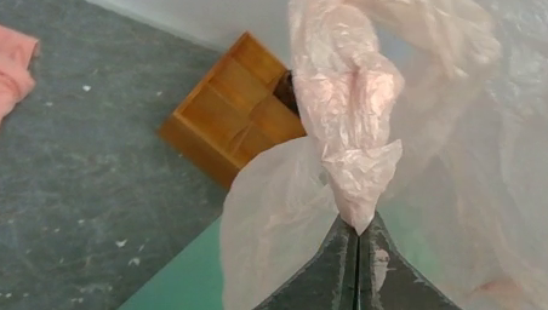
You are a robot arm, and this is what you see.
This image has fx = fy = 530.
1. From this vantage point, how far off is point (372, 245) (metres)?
0.113 m or so.
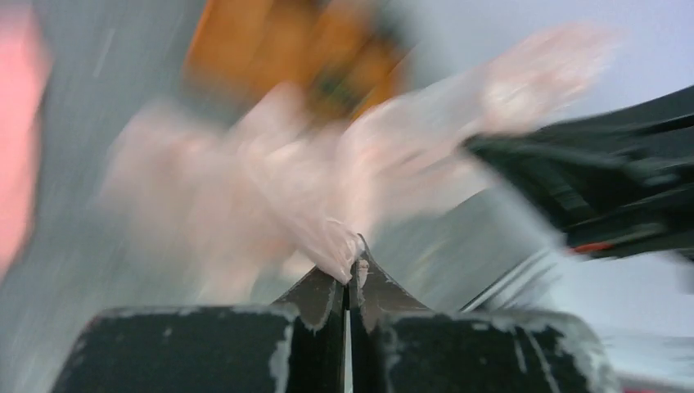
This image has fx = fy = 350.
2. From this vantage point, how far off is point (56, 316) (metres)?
0.349 m or so.
